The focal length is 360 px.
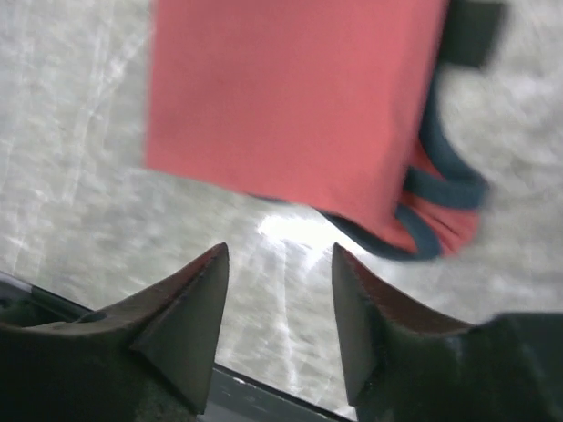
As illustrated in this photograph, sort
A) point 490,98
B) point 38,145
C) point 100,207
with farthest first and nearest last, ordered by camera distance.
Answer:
point 38,145, point 100,207, point 490,98

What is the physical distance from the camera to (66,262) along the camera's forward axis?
1.405ft

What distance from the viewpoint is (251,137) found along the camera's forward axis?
0.26 meters

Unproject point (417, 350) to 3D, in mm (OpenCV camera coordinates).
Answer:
(18, 18, 45)

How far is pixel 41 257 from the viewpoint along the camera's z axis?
1.482ft

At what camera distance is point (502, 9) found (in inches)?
7.55

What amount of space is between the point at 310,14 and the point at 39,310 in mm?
464

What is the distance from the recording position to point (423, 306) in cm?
8.4

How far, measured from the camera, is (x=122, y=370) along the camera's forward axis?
0.06 meters

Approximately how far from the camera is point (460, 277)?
22.4cm

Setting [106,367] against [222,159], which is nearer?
[106,367]

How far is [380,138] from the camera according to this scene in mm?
213

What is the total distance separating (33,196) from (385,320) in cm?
49.6

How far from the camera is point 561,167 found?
19.2 centimetres

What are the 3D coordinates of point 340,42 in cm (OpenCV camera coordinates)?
(3.7, -10.5, 22.0)

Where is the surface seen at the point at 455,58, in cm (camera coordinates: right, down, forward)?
(10.2, -8.9, 20.5)

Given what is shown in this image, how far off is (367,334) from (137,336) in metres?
0.05

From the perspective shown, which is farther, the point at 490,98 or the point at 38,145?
the point at 38,145

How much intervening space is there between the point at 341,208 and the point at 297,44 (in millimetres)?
111

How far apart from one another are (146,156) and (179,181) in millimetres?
37

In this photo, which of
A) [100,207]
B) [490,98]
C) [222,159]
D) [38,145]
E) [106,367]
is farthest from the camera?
[38,145]

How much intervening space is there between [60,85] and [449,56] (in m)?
0.39
